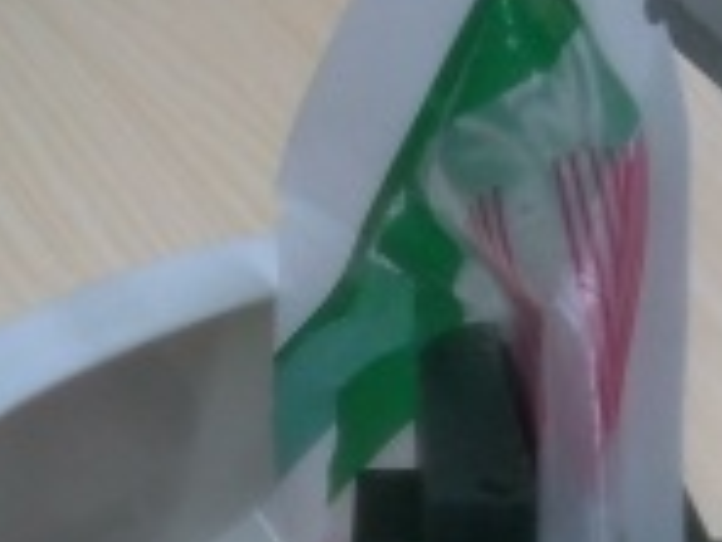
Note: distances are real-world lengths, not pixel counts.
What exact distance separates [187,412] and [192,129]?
295 mm

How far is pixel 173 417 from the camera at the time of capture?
139mm

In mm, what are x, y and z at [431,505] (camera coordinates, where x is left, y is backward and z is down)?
(-5, -78, 17)

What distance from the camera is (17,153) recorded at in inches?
15.45

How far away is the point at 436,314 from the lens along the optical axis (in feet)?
0.356

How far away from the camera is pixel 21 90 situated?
415mm

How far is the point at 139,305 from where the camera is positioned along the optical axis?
124mm

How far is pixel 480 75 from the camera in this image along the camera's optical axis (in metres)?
0.096

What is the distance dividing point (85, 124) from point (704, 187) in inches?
10.30

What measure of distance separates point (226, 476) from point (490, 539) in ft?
0.300

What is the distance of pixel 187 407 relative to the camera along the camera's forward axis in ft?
0.446

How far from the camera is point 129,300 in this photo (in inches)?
4.88

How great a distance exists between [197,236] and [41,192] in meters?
0.057

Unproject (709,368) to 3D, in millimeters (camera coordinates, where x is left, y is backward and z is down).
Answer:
(-131, -391, 37)

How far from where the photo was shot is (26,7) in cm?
44.7

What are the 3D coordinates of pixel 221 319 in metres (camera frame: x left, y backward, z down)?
(0.017, -0.128, 0.006)
